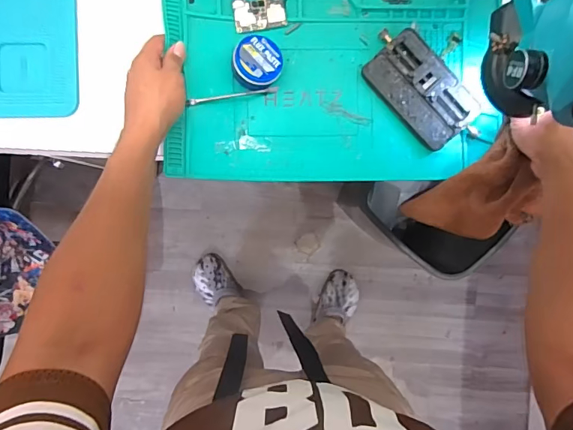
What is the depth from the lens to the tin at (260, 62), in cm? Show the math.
Edge pixels: (257, 34), (257, 90)
True span across the line of sight ≈ 7.3 cm
Span in the image = 90 - 34 = 56 px
Focal length ≈ 420 px
Depth = focal length * true span / span in the image = 420 * 7.3 / 56 = 54.8 cm
